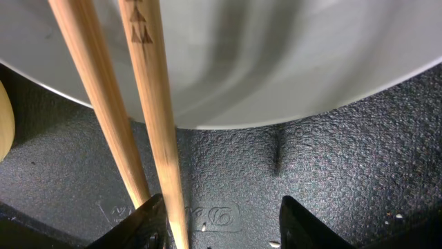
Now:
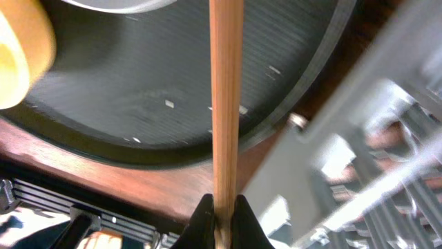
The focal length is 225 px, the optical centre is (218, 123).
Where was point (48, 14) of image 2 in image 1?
[13, 80]
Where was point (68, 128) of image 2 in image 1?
[26, 229]
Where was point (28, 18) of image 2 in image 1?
out of view
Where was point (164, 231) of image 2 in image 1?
out of view
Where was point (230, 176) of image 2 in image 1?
moved
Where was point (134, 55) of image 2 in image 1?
hidden
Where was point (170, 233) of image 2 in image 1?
out of view
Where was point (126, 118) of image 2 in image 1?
hidden
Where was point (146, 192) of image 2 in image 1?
out of view
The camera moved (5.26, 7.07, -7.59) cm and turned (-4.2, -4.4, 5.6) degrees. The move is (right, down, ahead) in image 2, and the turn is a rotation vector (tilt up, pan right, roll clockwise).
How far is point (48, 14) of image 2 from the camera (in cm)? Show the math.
Match in image 1: (13, 80)
Lens distortion: small
With the camera's turn undone = (13, 80) rotated by (4.2, 4.4, -5.6) degrees = (37, 85)
Shift in y = 85 - 14 = 71 px
Pixels from centre = 85 - 123 = -38 px
Depth = (focal length × move down - pixels from centre × move ahead) / shift = (225 × 7.07 - (-38) × (-7.59)) / 71 = (1590.75 - 288.42) / 71 = 1302.33 / 71 = 18.3 cm
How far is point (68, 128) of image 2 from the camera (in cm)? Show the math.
Match in image 1: (26, 229)
Lens distortion: small
With the camera's turn undone = (26, 229) rotated by (4.2, 4.4, -5.6) degrees = (69, 220)
Shift in y = 220 - 128 = 92 px
Pixels from centre = 220 - 123 = 97 px
Depth = (focal length × move down - pixels from centre × move ahead) / shift = (225 × 7.07 - 97 × (-7.59)) / 92 = (1590.75 - (-736.23)) / 92 = 2326.98 / 92 = 25.3 cm
